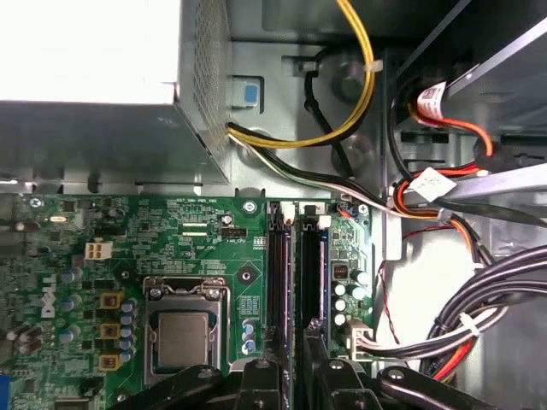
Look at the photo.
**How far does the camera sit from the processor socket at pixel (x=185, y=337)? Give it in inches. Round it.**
8

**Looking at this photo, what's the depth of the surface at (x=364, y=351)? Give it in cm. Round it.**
19

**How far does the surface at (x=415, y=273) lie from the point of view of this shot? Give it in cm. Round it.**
23

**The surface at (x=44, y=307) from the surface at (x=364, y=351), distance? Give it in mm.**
194

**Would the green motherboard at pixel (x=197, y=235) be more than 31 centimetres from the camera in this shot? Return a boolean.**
false

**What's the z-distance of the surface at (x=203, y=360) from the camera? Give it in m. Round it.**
0.20

